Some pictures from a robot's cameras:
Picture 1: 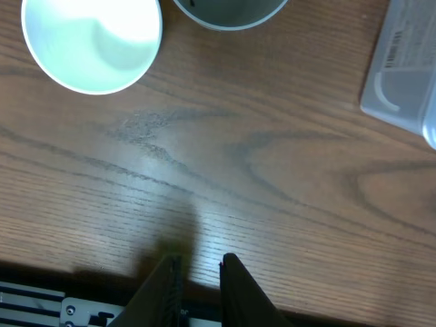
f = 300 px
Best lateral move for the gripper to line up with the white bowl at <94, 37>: left.
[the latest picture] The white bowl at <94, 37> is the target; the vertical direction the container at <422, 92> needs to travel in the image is up.
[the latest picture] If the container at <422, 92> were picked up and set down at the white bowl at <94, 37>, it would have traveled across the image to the left.
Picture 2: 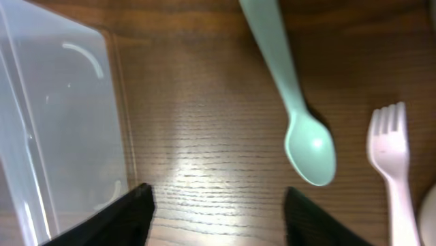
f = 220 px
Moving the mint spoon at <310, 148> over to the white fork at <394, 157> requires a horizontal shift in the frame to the right.
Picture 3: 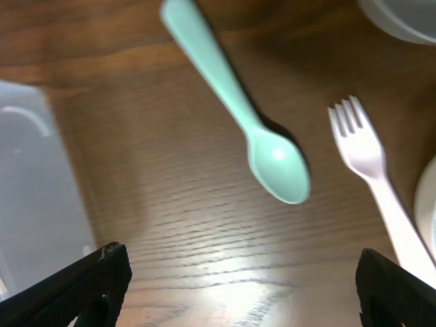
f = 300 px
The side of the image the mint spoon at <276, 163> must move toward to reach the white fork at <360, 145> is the right.
